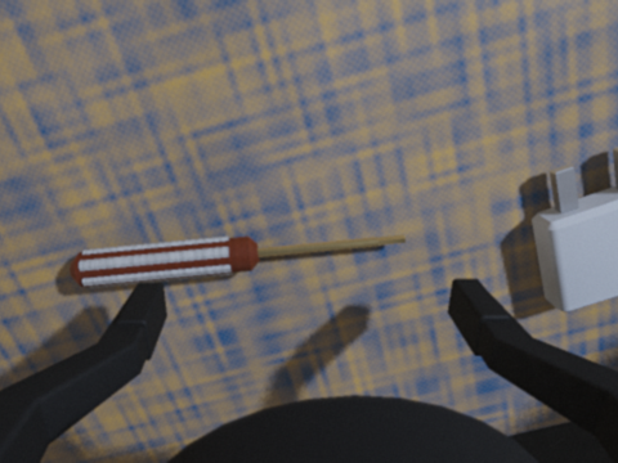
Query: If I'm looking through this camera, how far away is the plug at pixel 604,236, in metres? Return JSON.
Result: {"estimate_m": 0.172}
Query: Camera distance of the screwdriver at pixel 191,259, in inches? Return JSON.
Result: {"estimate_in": 6.3}
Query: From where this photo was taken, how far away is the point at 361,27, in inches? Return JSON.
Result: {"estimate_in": 5.9}
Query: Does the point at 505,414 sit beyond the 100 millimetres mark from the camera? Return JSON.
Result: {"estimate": true}
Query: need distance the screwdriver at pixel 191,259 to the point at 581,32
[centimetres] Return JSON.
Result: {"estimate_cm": 14.9}
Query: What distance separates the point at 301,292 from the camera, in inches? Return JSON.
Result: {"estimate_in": 7.3}
